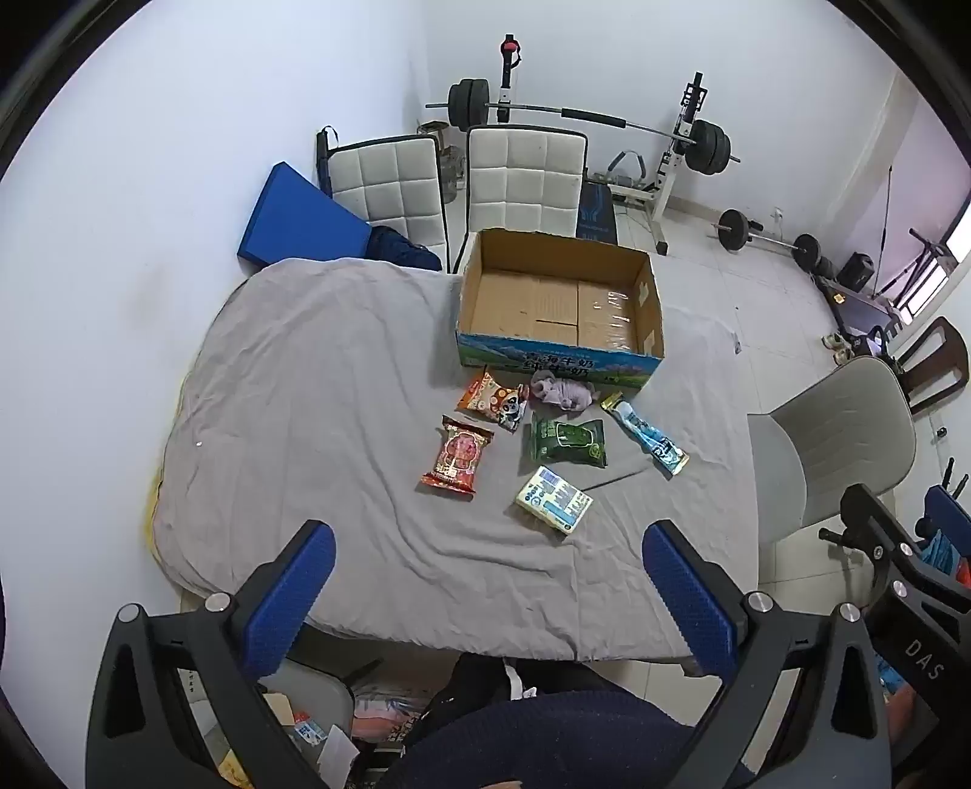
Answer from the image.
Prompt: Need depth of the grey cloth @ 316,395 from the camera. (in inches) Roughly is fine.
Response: 23

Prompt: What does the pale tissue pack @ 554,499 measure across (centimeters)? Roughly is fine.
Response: 6

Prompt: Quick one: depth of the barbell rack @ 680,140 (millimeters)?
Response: 1353

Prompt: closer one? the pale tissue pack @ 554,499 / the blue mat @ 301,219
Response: pale tissue pack

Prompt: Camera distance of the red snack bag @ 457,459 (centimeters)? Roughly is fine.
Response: 54

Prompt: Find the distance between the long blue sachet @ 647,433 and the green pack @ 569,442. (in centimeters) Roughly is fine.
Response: 14

